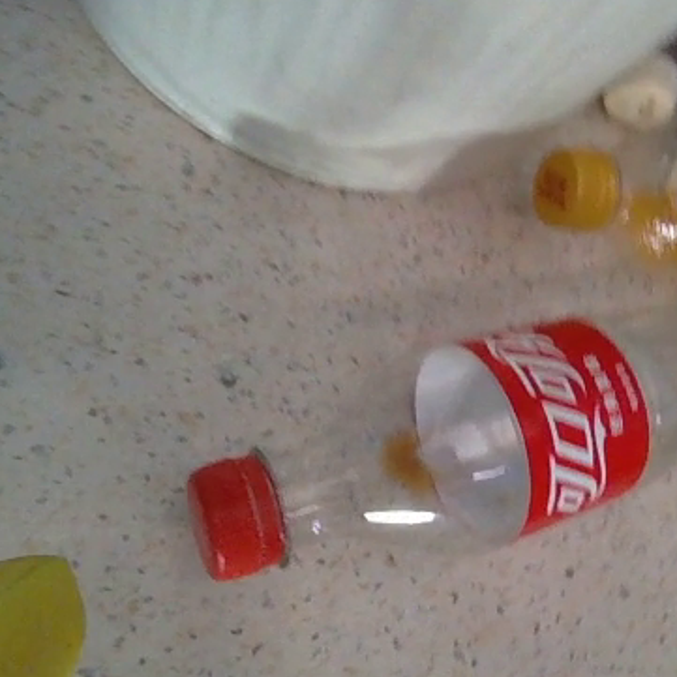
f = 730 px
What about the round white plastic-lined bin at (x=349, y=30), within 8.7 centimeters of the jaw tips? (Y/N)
N.
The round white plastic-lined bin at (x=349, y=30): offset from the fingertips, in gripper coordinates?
Left 2.3 centimeters, up 5.7 centimeters, forward 13.2 centimeters.
